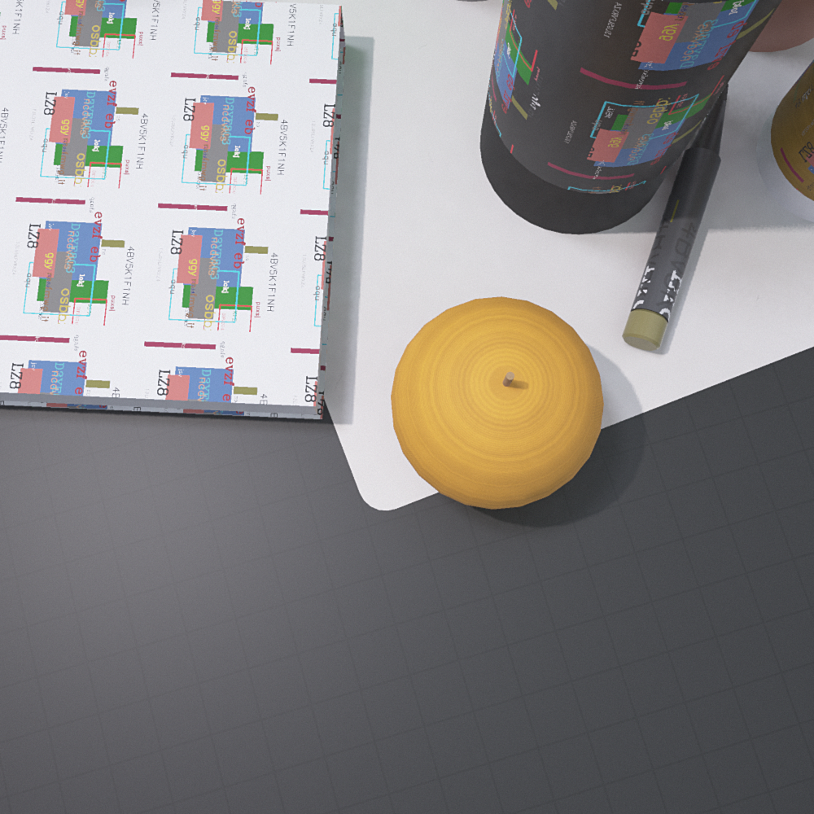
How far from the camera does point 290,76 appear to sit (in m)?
0.35

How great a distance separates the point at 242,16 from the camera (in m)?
0.35

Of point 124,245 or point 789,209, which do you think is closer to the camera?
point 124,245

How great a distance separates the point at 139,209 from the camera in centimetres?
33.8

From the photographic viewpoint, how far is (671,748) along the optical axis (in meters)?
0.33

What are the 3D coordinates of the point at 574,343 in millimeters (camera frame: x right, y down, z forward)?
(54, -21, 300)

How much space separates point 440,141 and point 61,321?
163mm

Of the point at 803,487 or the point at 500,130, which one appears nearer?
the point at 500,130

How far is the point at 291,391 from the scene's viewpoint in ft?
1.07

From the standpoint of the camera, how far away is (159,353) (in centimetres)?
32.8

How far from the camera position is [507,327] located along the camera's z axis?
293 mm

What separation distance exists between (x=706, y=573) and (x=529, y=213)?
152 millimetres

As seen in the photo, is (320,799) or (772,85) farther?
(772,85)

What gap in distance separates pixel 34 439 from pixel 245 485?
8.2cm

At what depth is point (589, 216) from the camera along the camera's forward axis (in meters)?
0.35

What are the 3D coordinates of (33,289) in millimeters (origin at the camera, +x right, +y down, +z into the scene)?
(-134, -42, 332)

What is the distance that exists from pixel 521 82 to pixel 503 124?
0.111 ft

